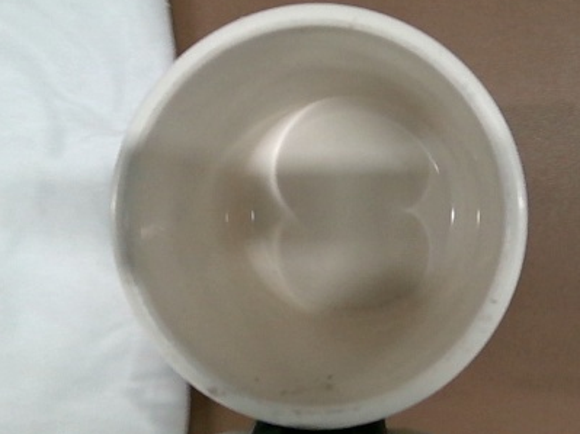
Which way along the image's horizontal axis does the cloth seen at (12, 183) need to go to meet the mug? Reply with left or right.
right

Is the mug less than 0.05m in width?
No

